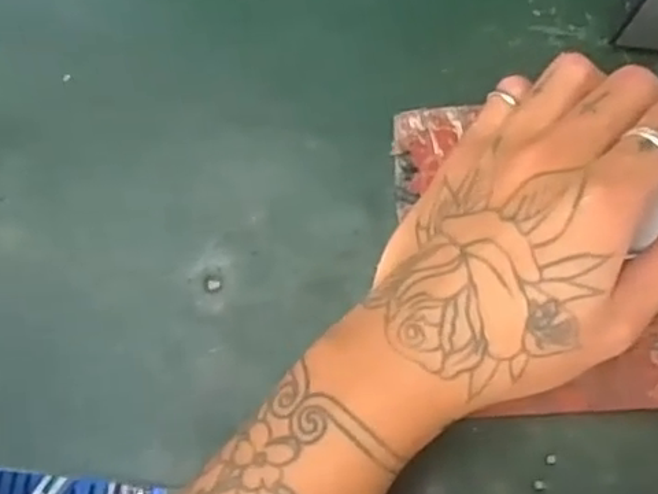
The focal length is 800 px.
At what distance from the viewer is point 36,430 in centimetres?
35.8

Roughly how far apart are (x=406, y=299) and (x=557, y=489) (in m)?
0.131

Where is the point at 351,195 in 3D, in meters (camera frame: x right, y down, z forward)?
(0.011, -0.024, 0.378)

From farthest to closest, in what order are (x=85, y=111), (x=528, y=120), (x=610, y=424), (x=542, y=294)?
1. (x=85, y=111)
2. (x=610, y=424)
3. (x=528, y=120)
4. (x=542, y=294)

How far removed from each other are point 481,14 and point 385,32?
1.87 inches

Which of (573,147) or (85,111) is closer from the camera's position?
(573,147)

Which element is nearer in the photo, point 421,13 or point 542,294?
point 542,294

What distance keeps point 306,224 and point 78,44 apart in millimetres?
143

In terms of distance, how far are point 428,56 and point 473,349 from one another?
0.567ft

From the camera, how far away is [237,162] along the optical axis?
383 mm

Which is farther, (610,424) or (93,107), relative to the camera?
(93,107)

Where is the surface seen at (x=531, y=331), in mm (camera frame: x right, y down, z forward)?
(69, 29, 268)

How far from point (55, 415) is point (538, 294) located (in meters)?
0.221

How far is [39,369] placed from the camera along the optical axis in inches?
14.34

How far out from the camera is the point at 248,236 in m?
0.377

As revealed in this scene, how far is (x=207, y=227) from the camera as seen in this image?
1.243 ft

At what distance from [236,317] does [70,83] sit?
0.140m

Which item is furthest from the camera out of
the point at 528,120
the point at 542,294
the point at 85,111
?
the point at 85,111

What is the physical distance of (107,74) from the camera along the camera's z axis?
39.5 centimetres

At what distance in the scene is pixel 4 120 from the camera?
39.4 cm

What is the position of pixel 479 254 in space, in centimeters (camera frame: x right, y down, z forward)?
(5.2, 0.3, 27.3)

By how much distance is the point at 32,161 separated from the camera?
39.0 centimetres

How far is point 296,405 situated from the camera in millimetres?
287
